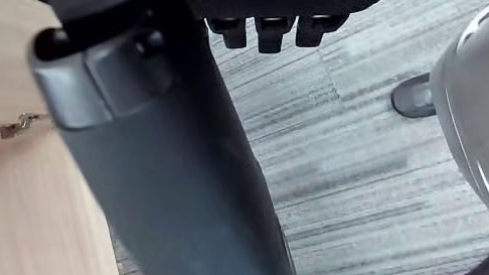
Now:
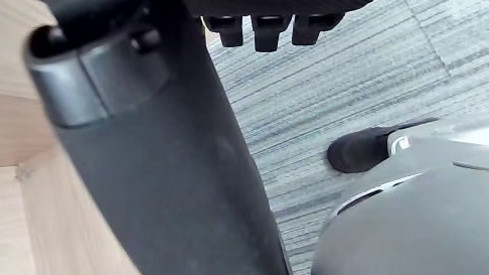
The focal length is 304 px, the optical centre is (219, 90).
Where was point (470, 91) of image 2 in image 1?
[359, 122]
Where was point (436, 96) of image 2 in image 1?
[331, 124]
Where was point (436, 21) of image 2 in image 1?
[336, 56]
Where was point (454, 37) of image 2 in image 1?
[349, 72]
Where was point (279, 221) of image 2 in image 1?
hidden
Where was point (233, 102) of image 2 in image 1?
hidden
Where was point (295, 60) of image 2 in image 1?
hidden
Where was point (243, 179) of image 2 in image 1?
on the gripper
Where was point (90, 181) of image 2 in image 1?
on the gripper
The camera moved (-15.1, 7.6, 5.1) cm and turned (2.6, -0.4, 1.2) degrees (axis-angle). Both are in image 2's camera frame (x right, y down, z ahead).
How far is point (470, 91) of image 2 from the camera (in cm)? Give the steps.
Match in image 1: (359, 122)
Lens distortion: small
Without the rotation = (359, 122) rotated by (-2.6, 0.4, -1.2) degrees = (363, 133)
Parallax in x = 363 - 470 = -107 px
Pixels from centre = 363 - 219 = 144 px
Depth = (focal length * move right - pixels from centre * move ahead) / parallax = (304 * (-15.1) - 144 * 5.1) / (-107) = (-4590.4 - 734.4) / (-107) = -5324.8 / (-107) = 49.8 cm
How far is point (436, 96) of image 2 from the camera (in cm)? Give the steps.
Match in image 1: (331, 124)
Lens distortion: small
Without the rotation = (331, 124) rotated by (-2.6, 0.4, -1.2) degrees = (335, 136)
Parallax in x = 335 - 436 = -101 px
Pixels from centre = 335 - 219 = 116 px
Depth = (focal length * move right - pixels from centre * move ahead) / parallax = (304 * (-15.1) - 116 * 5.1) / (-101) = (-4590.4 - 591.6) / (-101) = -5182 / (-101) = 51.3 cm
